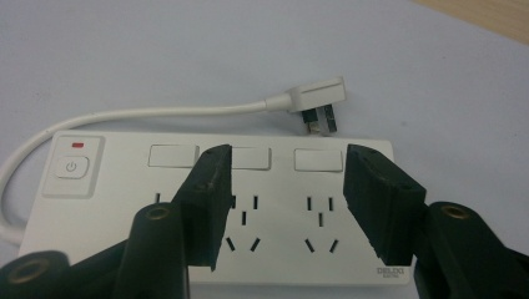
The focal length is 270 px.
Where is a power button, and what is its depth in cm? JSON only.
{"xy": [72, 165], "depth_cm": 15.6}
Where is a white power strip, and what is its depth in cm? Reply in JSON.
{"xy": [296, 243], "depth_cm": 14.8}
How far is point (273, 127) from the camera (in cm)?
19.6
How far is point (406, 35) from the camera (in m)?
0.225
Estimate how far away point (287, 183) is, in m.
0.158
